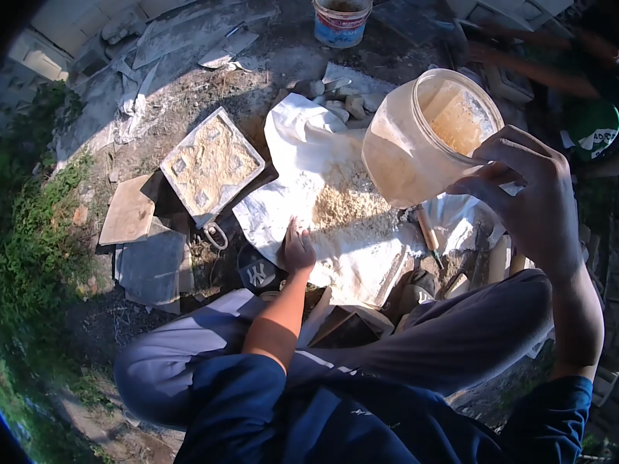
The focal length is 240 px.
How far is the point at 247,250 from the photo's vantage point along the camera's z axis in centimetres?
65.4

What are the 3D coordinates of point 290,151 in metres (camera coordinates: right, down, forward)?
(-0.054, -0.223, 0.638)

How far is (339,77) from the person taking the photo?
26.07 inches

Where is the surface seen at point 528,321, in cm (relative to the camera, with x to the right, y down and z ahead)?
(36.2, 14.6, 24.6)

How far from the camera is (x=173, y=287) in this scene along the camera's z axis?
0.621m

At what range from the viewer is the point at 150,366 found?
0.234 meters

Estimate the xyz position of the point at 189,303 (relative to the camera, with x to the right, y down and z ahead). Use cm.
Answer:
(-38.0, 21.9, 65.9)

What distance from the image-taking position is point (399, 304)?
0.662m

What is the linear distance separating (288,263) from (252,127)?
0.435 meters

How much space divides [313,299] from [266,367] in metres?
0.369

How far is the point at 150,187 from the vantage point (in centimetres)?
65.2

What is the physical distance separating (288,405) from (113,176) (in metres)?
0.984

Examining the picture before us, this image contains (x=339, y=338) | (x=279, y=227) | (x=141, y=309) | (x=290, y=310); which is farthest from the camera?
(x=141, y=309)

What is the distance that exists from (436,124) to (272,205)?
0.413 metres

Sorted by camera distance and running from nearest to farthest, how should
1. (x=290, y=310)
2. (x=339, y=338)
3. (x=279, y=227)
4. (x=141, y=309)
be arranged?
(x=290, y=310) < (x=339, y=338) < (x=279, y=227) < (x=141, y=309)

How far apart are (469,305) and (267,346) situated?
38.5 cm

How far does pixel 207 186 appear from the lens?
55.4 centimetres

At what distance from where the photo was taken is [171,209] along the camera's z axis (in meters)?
0.705

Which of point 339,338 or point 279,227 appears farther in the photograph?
point 279,227

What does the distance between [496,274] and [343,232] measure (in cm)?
56.5

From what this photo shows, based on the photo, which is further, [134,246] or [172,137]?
[172,137]

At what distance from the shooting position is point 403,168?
0.223 metres
